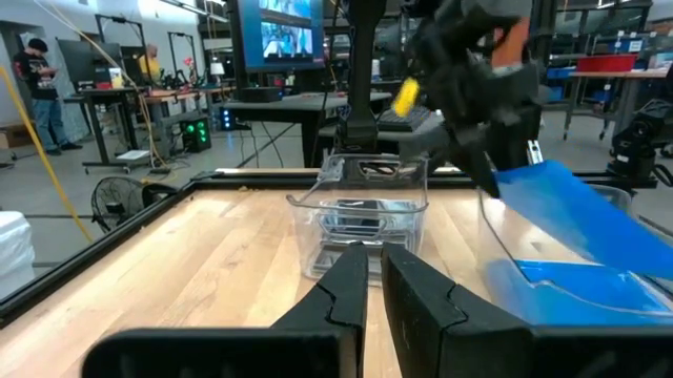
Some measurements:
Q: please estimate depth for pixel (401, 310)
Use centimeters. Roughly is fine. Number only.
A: 8
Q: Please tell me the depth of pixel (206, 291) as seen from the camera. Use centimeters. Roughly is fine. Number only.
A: 42
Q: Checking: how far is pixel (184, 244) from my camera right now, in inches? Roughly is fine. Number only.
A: 21
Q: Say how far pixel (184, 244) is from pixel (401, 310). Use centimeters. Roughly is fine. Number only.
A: 53
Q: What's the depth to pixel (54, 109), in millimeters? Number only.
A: 3971
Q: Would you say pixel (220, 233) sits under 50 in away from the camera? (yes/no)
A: yes
